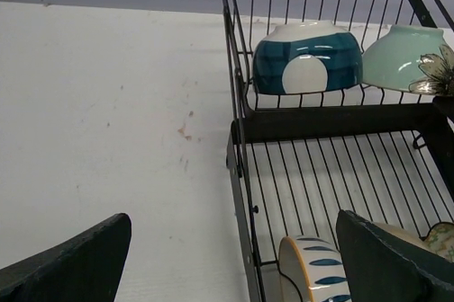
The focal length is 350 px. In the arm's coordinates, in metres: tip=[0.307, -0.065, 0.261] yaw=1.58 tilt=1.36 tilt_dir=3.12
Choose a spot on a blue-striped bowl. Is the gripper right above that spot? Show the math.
Blue-striped bowl: at (320, 300)
Where the gripper would land: (211, 300)
Gap right in the picture ≈ 0.079 m
Gap up in the picture ≈ -0.016 m
Picture right, in the arm's axes = (cos(yaw), sin(yaw)) = (cos(1.58), sin(1.58)) = (-0.009, 1.000)
Picture up, in the arm's axes = (-sin(yaw), cos(yaw)) = (-1.000, -0.009)
Move = gap right * picture right + gap up * picture up = 0.079 * (-0.009, 1.000) + (-0.016) * (-1.000, -0.009) = (0.015, 0.079) m
Goal = tip + move = (0.307, -0.065) + (0.015, 0.079) = (0.322, 0.014) m
Distance to move = sqrt(0.015^2 + 0.079^2) = 0.080 m
Lined up (within 0.02 m)? 0.080 >= 0.02, so no
